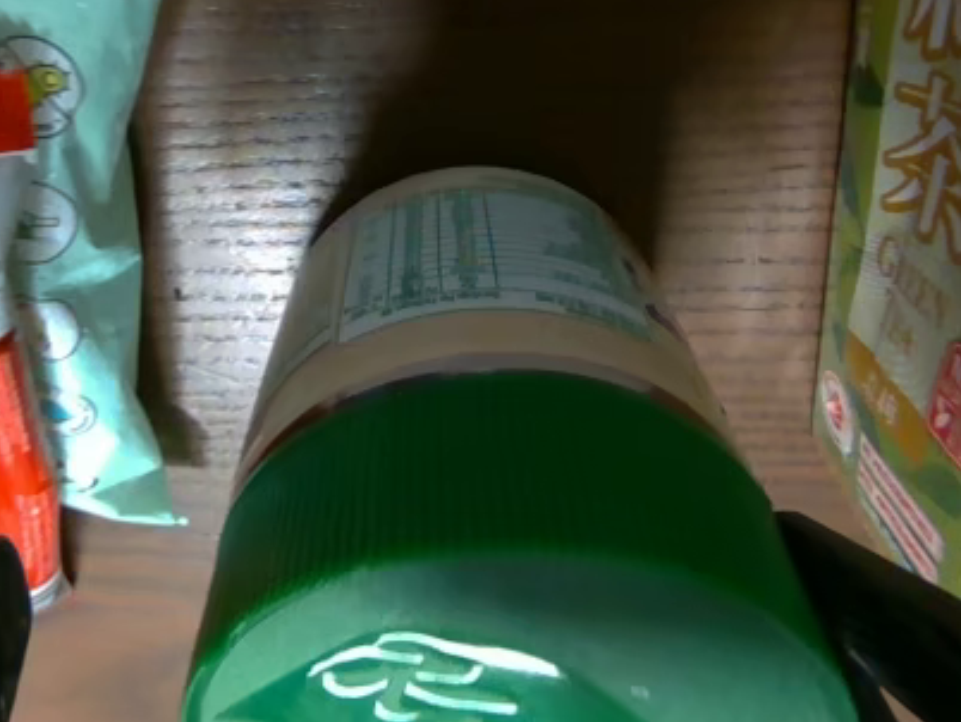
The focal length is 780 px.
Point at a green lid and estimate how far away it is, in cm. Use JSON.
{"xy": [503, 577], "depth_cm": 6.2}
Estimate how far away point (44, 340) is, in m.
0.118
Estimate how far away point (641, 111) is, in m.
0.125
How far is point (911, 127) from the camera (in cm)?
10.4
